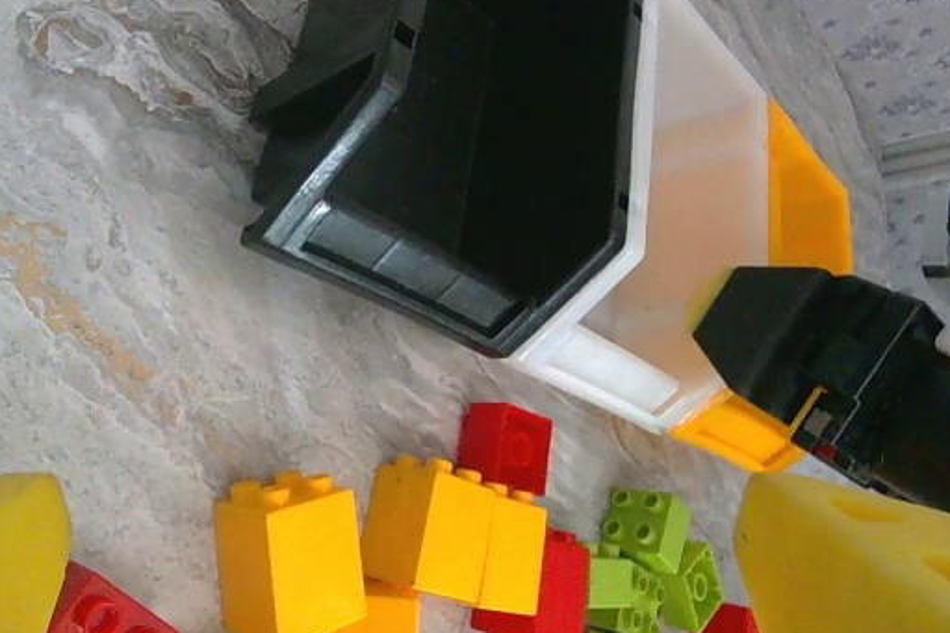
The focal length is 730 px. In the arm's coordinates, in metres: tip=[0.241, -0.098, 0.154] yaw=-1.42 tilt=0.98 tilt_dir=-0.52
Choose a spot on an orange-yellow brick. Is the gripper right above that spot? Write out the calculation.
Orange-yellow brick: at (290, 555)
Where the gripper would land: (44, 473)
Offset right in the picture ≈ 0.059 m
Offset up in the picture ≈ -0.023 m
Picture right, in the arm's axes = (cos(yaw), sin(yaw)) = (cos(-1.42), sin(-1.42)) = (0.150, -0.989)
Picture up, in the arm's axes = (-sin(yaw), cos(yaw)) = (0.989, 0.150)
Move = offset right × picture right + offset up × picture up = 0.059 × (0.150, -0.989) + (-0.023) × (0.989, 0.150) = (-0.014, -0.062) m
Target = tip + move = (0.241, -0.098) + (-0.014, -0.062) = (0.227, -0.160) m
Length of the move = √((-0.014)² + (-0.062)²) = 0.064 m
Lined up (within 0.02 m)? 0.064 ≥ 0.02, so no
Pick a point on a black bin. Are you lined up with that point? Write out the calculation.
Black bin: at (442, 175)
Where the gripper would land: (44, 473)
Offset right in the picture ≈ 0.148 m
Offset up in the picture ≈ 0.120 m
Picture right, in the arm's axes = (cos(yaw), sin(yaw)) = (cos(-1.42), sin(-1.42)) = (0.150, -0.989)
Picture up, in the arm's axes = (-sin(yaw), cos(yaw)) = (0.989, 0.150)
Move = offset right × picture right + offset up × picture up = 0.148 × (0.150, -0.989) + 0.120 × (0.989, 0.150) = (0.141, -0.128) m
Target = tip + move = (0.241, -0.098) + (0.141, -0.128) = (0.382, -0.226) m
Length of the move = √(0.141² + (-0.128)²) = 0.190 m
Lined up (within 0.02 m)? 0.190 ≥ 0.02, so no
